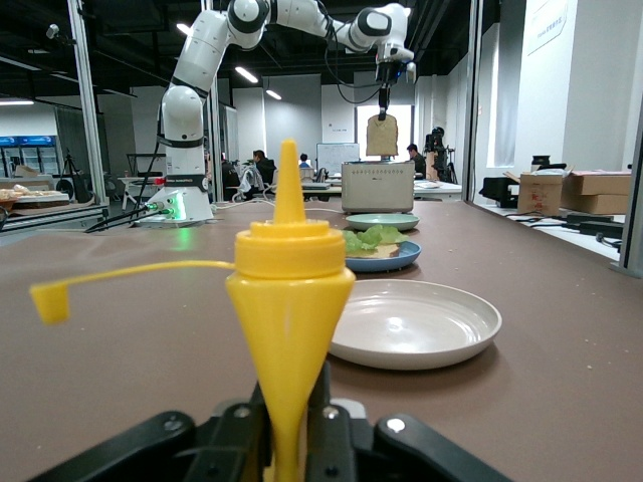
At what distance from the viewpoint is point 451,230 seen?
1004mm

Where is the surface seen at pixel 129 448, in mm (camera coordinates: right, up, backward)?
(-50, -53, -99)

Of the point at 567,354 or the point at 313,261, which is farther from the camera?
the point at 567,354

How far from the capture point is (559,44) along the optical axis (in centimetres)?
288.5

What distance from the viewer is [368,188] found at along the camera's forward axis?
131.1 centimetres

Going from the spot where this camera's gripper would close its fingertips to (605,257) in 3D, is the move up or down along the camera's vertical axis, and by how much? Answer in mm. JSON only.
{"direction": "up", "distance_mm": 33}

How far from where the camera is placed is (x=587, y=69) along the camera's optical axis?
2.718m

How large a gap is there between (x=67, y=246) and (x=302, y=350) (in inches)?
35.31

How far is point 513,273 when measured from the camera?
0.605 m

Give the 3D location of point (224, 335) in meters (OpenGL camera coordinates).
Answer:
(-0.101, -0.094, -0.393)

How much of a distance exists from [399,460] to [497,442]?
0.173 metres

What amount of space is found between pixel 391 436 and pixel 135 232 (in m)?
1.035

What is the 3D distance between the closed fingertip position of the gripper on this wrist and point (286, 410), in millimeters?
38

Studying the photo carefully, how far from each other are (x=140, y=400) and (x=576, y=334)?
0.400 m

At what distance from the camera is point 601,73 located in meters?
2.714

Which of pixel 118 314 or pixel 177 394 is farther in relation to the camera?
pixel 118 314

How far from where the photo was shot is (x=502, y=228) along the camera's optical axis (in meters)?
1.031

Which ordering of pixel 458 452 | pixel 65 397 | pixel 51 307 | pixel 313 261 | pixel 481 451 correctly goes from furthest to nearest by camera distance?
pixel 51 307
pixel 65 397
pixel 481 451
pixel 313 261
pixel 458 452

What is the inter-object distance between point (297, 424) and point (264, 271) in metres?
0.052

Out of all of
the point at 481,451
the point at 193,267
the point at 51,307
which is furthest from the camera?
the point at 193,267

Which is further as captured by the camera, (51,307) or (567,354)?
(51,307)

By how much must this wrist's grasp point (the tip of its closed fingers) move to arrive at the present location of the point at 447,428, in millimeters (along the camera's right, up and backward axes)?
(90, -60, -85)

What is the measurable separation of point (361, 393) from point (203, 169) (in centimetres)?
103.4

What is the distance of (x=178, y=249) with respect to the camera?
80.8cm

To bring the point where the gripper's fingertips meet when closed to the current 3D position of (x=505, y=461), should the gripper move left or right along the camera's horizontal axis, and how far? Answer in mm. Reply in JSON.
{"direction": "right", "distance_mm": 115}

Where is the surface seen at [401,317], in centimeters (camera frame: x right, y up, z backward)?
(8.3, -8.0, -41.5)

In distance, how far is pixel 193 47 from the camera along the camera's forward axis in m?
1.060
